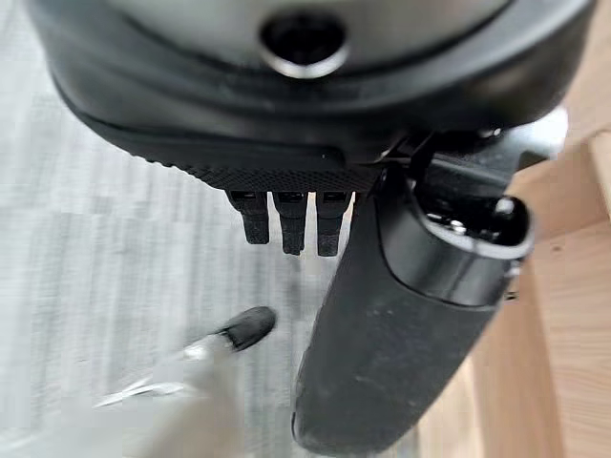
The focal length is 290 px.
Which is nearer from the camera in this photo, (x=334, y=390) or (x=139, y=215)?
(x=334, y=390)

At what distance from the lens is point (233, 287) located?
0.600 m

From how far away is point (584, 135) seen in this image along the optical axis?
339 millimetres

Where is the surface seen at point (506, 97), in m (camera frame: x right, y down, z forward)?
(0.029, -0.023, 0.046)

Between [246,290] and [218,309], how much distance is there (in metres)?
0.066

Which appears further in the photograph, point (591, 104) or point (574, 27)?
point (591, 104)

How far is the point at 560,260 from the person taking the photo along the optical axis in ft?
1.927

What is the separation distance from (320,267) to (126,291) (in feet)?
1.268

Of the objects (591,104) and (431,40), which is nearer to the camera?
(431,40)

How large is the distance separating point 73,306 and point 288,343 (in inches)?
15.83

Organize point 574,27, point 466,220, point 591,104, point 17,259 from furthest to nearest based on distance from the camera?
point 17,259 → point 591,104 → point 466,220 → point 574,27

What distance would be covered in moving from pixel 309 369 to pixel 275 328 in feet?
1.809

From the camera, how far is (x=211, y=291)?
0.587 metres

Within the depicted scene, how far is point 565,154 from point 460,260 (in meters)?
0.451

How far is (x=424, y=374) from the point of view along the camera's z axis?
63mm

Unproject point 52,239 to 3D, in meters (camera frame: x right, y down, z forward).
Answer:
(-0.503, -0.003, 0.540)

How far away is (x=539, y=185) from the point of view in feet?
1.472

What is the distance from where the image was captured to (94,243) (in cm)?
55.6

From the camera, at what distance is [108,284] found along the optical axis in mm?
545

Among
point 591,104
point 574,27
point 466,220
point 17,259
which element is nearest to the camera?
point 574,27

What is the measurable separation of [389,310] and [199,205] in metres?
0.638

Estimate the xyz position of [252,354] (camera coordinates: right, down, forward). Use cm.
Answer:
(-13.6, 22.7, 57.7)

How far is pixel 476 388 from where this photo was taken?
0.602 metres
